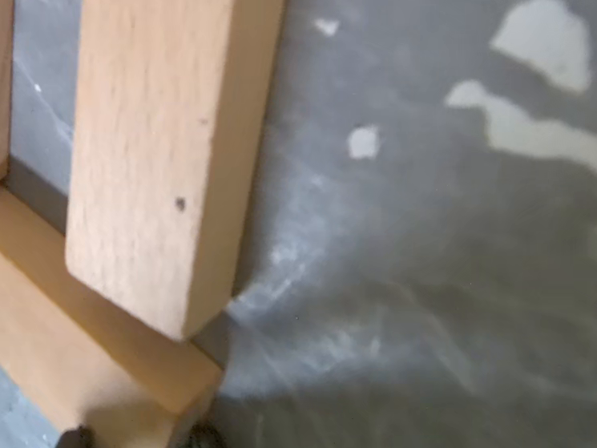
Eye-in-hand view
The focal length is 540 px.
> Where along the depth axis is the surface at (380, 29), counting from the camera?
6.9 cm
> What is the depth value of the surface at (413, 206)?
7.4 cm
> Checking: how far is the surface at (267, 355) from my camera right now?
9.0 cm
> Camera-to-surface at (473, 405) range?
7.9 cm
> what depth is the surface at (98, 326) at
8.9 cm
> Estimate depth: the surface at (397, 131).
7.2 cm
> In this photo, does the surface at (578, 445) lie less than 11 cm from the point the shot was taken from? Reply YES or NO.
YES
